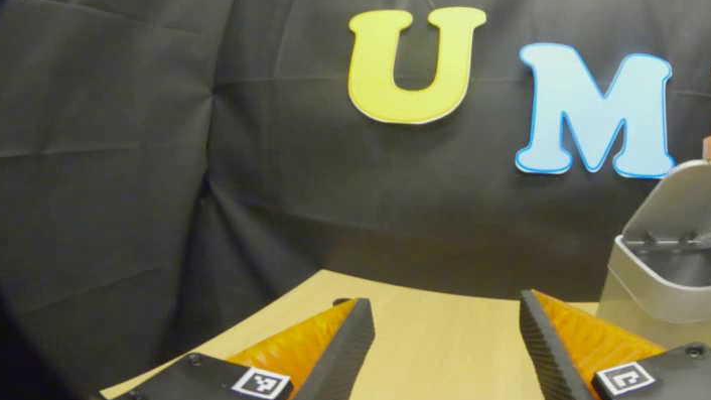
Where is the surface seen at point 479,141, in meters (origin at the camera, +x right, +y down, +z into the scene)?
(0.283, -0.151, 0.687)

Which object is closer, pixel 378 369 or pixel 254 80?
pixel 378 369

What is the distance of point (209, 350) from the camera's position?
0.539 meters

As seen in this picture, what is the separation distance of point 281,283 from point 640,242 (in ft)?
3.099

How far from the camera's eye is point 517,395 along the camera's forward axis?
41.1cm

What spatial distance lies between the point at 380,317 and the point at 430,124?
0.533 m

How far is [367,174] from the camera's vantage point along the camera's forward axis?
80.1 cm

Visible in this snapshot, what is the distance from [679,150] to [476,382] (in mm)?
784

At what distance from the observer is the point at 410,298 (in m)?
0.804

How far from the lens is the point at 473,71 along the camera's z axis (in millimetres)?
661

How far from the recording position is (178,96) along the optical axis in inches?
35.63

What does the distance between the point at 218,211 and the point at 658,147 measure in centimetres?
129.6

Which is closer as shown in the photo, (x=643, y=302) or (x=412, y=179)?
(x=643, y=302)

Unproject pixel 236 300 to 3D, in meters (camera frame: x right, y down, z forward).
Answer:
(-0.453, 0.417, 1.079)

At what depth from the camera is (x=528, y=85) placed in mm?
620

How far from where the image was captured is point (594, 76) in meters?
0.552

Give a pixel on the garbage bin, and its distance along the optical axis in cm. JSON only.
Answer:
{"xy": [685, 291], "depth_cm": 18.2}

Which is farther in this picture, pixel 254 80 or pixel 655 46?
pixel 254 80
